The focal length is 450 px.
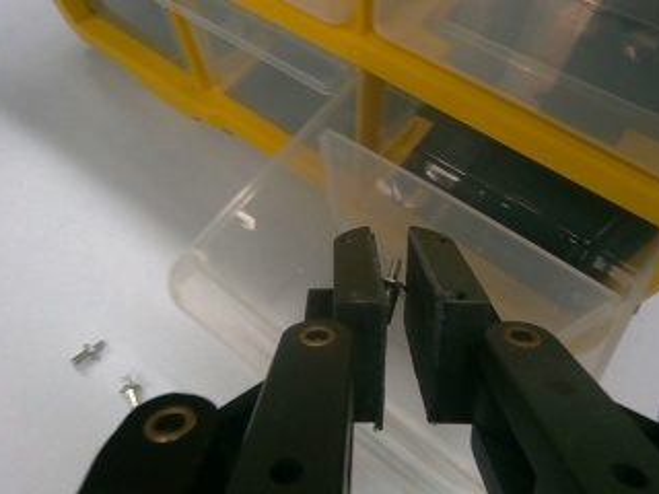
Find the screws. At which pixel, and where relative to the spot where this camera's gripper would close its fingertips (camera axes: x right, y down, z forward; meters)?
[91,353], offset (-0.135, 0.048, 0.121)

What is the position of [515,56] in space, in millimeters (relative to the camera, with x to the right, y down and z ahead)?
(54, -55, 126)

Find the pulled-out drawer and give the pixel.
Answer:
[324, 256]

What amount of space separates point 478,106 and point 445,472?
0.519 feet

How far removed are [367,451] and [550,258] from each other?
0.126 m

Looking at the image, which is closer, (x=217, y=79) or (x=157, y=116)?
(x=217, y=79)

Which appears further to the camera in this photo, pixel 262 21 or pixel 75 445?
pixel 75 445

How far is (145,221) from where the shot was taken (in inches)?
10.61

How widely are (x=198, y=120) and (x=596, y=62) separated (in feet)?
0.816

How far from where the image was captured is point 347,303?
80mm

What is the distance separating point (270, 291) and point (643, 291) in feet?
0.560

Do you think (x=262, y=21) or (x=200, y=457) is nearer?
(x=200, y=457)

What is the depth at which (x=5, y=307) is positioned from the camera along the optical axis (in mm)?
248

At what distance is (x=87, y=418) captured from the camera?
219mm

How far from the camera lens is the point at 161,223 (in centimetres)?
26.8

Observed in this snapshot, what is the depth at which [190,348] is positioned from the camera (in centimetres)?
23.3

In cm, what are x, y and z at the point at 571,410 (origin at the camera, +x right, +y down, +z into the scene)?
(3.1, 2.1, 5.5)

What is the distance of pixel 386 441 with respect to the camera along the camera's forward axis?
207 millimetres

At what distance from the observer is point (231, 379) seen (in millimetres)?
224
